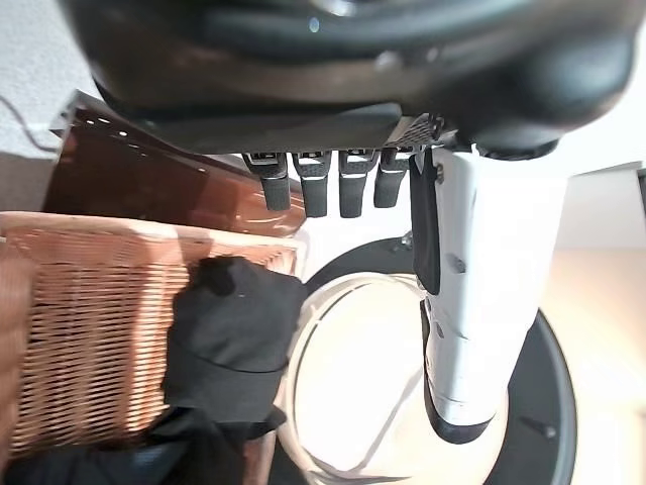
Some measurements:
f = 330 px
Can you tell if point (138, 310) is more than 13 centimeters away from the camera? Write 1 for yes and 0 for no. 1
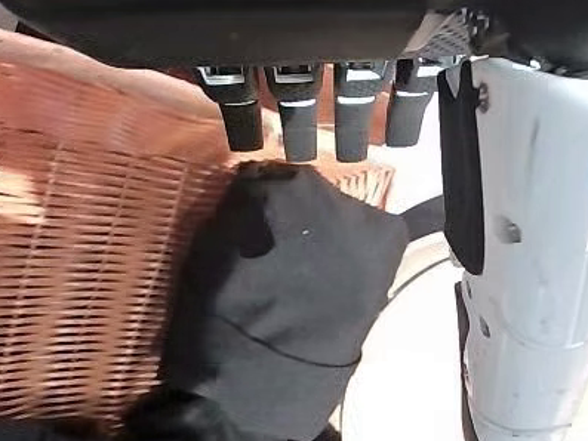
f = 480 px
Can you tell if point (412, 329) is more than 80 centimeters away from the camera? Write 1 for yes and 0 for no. 0
